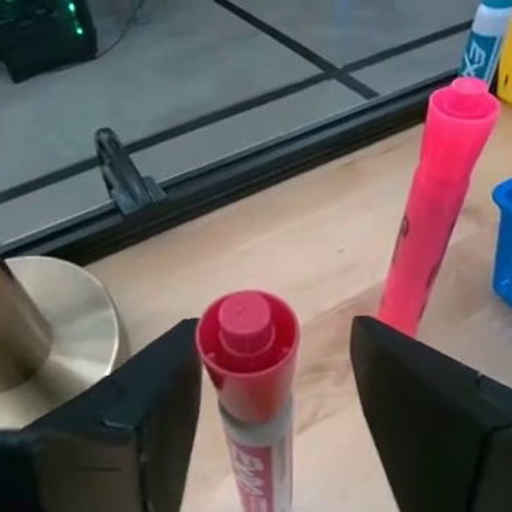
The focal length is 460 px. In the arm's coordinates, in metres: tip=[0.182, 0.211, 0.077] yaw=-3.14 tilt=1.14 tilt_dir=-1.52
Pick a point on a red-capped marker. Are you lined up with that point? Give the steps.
Red-capped marker: pixel (243, 376)
Going straight down, the gripper lands at: (294, 478)
Offset right in the image ≈ -0.006 m
Offset up in the image ≈ -0.023 m, ignoring height (the point only appears above the landing spot because of the viewpoint)
Image right, in the arm's axes = (cos(yaw), sin(yaw)) = (cos(-3.14), sin(-3.14)) = (-1.000, -0.002)
Image up, in the arm's axes = (-sin(yaw), cos(yaw)) = (0.002, -1.000)
Move = offset right × image right + offset up × image up = -0.006 × (-1.000, -0.002) + (-0.023) × (0.002, -1.000) = (0.006, 0.023) m
Goal = tip + move = (0.182, 0.211) + (0.006, 0.023) = (0.188, 0.234) m
Length of the move = √(0.006² + 0.023²) = 0.024 m
Lined up (within 0.02 m)? 0.024 ≥ 0.02, so no
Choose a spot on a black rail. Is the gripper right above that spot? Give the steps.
Black rail: pixel (225, 182)
Going straight down, the gripper lands at: (294, 478)
Offset right in the image ≈ -0.027 m
Offset up in the image ≈ 0.160 m
Image right, in the arm's axes = (cos(yaw), sin(yaw)) = (cos(-3.14), sin(-3.14)) = (-1.000, -0.002)
Image up, in the arm's axes = (-sin(yaw), cos(yaw)) = (0.002, -1.000)
Move = offset right × image right + offset up × image up = -0.027 × (-1.000, -0.002) + 0.160 × (0.002, -1.000) = (0.027, -0.160) m
Goal = tip + move = (0.182, 0.211) + (0.027, -0.160) = (0.209, 0.051) m
Length of the move = √(0.027² + (-0.160)²) = 0.162 m
Lined up (within 0.02 m)? 0.162 ≥ 0.02, so no
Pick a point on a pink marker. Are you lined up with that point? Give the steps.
Pink marker: pixel (428, 214)
Going straight down, the gripper lands at: (294, 478)
Offset right in the image ≈ 0.049 m
Offset up in the image ≈ 0.050 m
Image right, in the arm's axes = (cos(yaw), sin(yaw)) = (cos(-3.14), sin(-3.14)) = (-1.000, -0.002)
Image up, in the arm's axes = (-sin(yaw), cos(yaw)) = (0.002, -1.000)
Move = offset right × image right + offset up × image up = 0.049 × (-1.000, -0.002) + 0.050 × (0.002, -1.000) = (-0.049, -0.050) m
Goal = tip + move = (0.182, 0.211) + (-0.049, -0.050) = (0.133, 0.161) m
Length of the move = √((-0.049)² + (-0.050)²) = 0.070 m
Lined up (within 0.02 m)? 0.070 ≥ 0.02, so no
